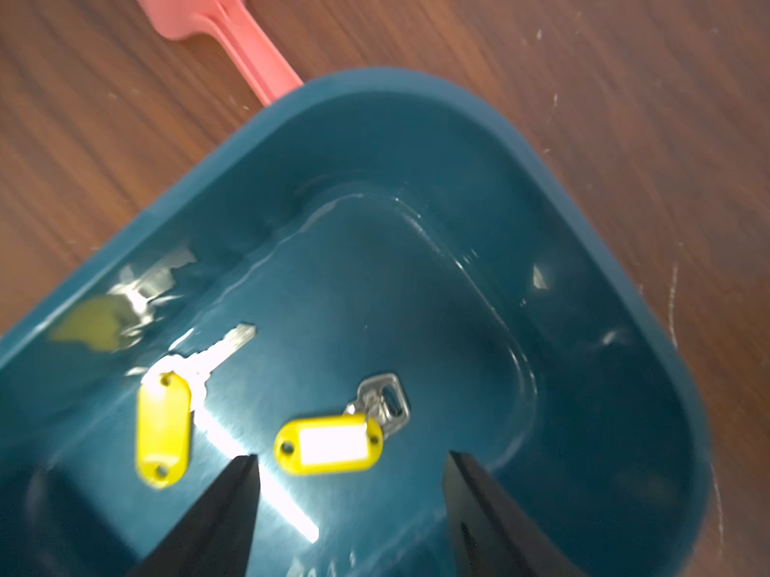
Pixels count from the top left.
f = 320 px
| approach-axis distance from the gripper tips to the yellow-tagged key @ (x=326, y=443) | 0.04 m |
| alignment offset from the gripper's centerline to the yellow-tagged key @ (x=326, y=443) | 0.01 m left; 0.04 m down |
